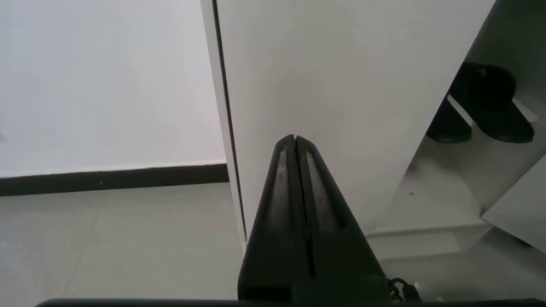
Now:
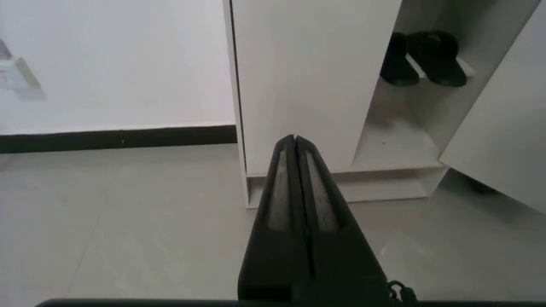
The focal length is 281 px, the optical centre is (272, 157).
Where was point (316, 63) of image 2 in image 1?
[340, 128]
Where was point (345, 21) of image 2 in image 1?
[385, 76]
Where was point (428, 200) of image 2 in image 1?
[462, 255]
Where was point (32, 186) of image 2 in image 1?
out of view
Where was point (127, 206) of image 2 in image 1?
[104, 268]
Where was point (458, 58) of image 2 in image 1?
[514, 99]
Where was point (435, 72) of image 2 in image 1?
[491, 125]
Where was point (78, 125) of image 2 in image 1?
[48, 167]
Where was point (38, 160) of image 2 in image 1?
[3, 206]
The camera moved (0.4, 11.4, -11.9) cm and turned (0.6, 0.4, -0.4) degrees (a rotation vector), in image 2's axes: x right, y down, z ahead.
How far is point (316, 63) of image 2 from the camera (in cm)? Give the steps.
Match in image 1: (340, 128)
Lens distortion: small
Without the rotation = (340, 128) rotated by (-0.6, -0.4, 0.4) degrees = (338, 131)
Shift in y = 131 − 63 = 68 px
Pixels from centre = 131 − 157 = -26 px
Depth = (focal length × move down − pixels from centre × move ahead) / shift = (281 × 11.4 − (-26) × (-11.9)) / 68 = (3203.4 − 309.4) / 68 = 2894 / 68 = 42.6 cm
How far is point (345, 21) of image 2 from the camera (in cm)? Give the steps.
Match in image 1: (385, 76)
Lens distortion: small
Without the rotation = (385, 76) rotated by (-0.6, -0.4, 0.4) degrees = (383, 80)
Shift in y = 80 − 21 = 59 px
Pixels from centre = 80 − 157 = -77 px
Depth = (focal length × move down − pixels from centre × move ahead) / shift = (281 × 11.4 − (-77) × (-11.9)) / 59 = (3203.4 − 916.3) / 59 = 2287.1 / 59 = 38.8 cm
